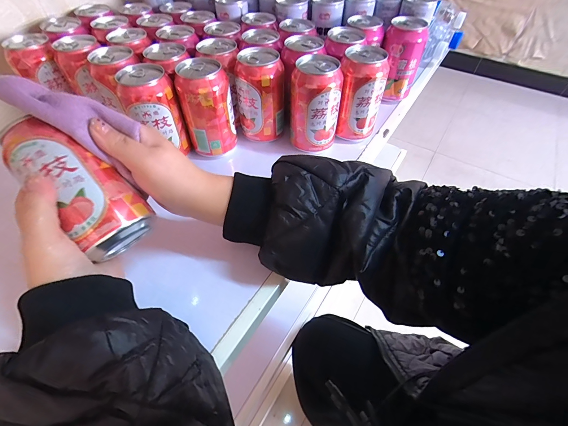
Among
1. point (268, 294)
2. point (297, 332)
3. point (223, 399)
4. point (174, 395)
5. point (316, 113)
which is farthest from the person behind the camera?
point (297, 332)

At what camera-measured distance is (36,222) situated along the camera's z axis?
0.615 ft

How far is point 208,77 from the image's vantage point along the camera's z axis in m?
0.326

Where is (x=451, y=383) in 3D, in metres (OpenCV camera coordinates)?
(0.133, 0.135, 0.225)

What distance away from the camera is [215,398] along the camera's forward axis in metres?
0.210

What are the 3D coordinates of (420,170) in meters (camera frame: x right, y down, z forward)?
(0.797, -0.251, 1.658)

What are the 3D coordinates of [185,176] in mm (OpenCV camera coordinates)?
(-82, -31, 236)

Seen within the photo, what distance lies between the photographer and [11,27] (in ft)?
1.371

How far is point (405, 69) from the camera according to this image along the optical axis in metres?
0.450

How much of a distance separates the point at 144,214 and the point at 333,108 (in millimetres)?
258

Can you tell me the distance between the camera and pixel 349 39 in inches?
15.57

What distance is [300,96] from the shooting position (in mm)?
350

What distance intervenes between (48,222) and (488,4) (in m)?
2.832

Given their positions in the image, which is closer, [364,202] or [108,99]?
[364,202]

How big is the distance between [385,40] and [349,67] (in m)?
0.140

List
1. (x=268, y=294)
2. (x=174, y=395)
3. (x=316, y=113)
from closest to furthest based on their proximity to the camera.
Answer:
(x=174, y=395), (x=268, y=294), (x=316, y=113)

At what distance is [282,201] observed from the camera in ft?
0.772

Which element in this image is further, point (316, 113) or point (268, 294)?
point (316, 113)

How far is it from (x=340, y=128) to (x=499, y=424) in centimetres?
35.5

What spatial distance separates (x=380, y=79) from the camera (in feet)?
1.177

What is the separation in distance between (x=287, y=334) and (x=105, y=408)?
0.498 meters

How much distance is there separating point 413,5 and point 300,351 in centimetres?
66.0

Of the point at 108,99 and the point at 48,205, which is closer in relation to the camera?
the point at 48,205
